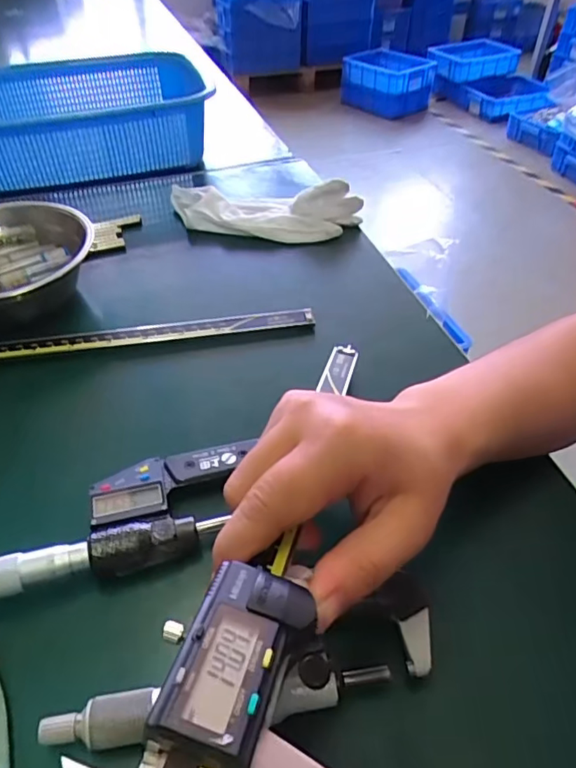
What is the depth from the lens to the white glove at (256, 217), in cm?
51.2
